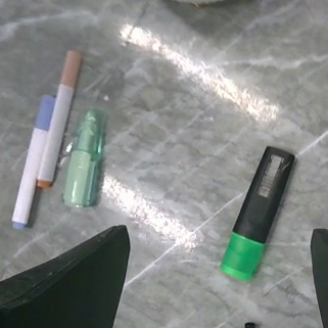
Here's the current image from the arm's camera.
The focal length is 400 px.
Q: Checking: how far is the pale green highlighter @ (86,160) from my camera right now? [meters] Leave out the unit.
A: 0.36
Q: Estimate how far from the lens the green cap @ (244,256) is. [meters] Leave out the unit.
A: 0.30
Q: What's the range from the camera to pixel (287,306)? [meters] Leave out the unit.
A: 0.30
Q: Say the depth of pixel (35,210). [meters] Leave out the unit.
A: 0.39
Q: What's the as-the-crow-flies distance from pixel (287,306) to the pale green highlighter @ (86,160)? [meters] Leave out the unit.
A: 0.21
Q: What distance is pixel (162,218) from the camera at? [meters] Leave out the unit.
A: 0.34
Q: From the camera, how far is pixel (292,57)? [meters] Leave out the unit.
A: 0.31
